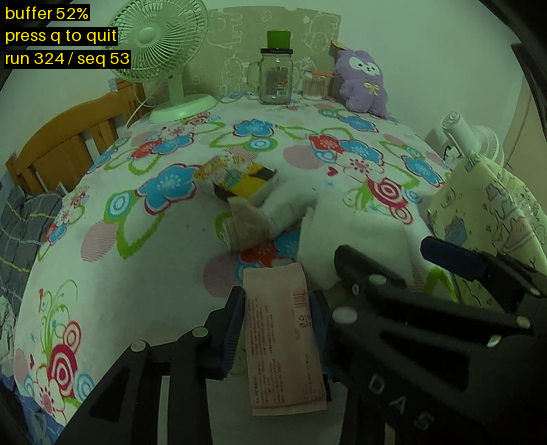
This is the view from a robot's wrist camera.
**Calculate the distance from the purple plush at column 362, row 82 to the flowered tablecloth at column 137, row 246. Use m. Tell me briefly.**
approx 0.562m

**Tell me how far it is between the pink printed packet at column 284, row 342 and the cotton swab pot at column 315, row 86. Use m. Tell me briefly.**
~0.561m

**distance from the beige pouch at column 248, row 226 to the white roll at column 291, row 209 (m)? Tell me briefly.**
roughly 0.039m

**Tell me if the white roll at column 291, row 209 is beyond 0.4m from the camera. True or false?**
False

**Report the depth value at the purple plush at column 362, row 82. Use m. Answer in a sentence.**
I'd say 0.378m.

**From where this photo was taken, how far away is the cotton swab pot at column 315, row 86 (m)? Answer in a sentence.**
It's about 0.428m away.

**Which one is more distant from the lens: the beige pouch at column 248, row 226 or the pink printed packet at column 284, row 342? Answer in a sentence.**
It's the beige pouch.

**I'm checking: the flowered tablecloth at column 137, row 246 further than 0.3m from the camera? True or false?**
False

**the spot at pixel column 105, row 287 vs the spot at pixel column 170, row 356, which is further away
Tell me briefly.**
The spot at pixel column 105, row 287, by depth.

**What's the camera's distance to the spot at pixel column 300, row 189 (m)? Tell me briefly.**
Maybe 0.181m.

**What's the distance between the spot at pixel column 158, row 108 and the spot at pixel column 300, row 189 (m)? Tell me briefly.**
Close to 0.467m.

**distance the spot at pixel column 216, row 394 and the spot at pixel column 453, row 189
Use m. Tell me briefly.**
Looks like 0.256m.

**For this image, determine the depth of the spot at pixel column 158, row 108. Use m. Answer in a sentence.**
It's roughly 0.387m from the lens.

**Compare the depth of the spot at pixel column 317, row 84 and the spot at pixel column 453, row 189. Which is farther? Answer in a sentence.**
The spot at pixel column 317, row 84 is the more distant one.

